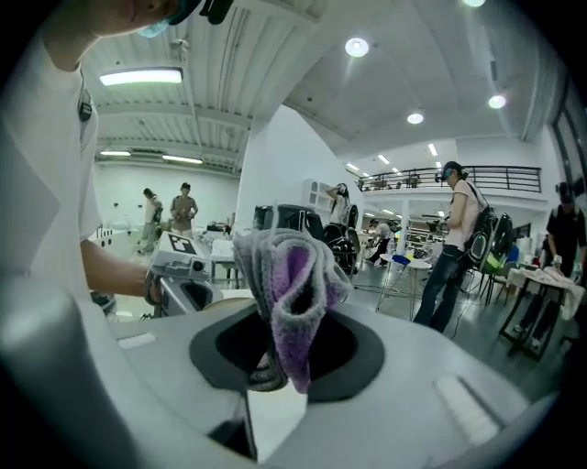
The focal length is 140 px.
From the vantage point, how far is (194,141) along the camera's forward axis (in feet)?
9.544

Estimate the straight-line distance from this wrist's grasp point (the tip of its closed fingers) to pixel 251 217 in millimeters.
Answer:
1987

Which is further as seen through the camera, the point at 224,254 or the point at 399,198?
the point at 399,198

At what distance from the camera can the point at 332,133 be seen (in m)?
6.395

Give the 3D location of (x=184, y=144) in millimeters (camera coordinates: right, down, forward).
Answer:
(-2944, -2429, 2968)

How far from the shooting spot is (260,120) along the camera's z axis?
5.978 ft

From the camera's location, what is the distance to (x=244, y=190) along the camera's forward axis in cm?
190.4

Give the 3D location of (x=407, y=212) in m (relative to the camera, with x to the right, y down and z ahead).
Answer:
(4.774, -0.727, 4.646)

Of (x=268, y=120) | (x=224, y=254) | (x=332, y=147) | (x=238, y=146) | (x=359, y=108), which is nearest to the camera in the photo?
(x=224, y=254)

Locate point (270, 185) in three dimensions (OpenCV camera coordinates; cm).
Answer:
(-42.1, -96.0, 284.6)

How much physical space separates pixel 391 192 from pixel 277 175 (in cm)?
535.6

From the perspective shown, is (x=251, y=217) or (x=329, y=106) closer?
(x=251, y=217)

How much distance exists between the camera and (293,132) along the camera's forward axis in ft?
9.810

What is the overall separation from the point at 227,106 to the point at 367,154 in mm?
7041

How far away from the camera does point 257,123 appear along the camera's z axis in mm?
1819

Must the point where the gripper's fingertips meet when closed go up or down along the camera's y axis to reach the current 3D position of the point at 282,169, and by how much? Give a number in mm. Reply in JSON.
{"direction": "up", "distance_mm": 1442}

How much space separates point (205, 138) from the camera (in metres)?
2.806

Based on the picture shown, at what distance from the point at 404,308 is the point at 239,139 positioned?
4.409 m

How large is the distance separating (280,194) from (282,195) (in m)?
0.051

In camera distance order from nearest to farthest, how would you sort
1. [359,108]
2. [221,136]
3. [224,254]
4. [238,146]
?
[224,254], [221,136], [238,146], [359,108]

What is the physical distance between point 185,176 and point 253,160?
13.663 ft

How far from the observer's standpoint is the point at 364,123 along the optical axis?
5112 mm

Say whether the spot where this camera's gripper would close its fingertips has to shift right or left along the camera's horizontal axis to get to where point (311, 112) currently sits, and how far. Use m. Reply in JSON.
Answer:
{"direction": "right", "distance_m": 0.996}

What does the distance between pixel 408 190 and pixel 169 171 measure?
30.392 feet

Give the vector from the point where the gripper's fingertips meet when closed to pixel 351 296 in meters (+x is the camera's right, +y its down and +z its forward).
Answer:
(0.855, 0.850, 1.615)

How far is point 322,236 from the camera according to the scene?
137.4cm

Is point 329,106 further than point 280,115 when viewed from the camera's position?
Yes
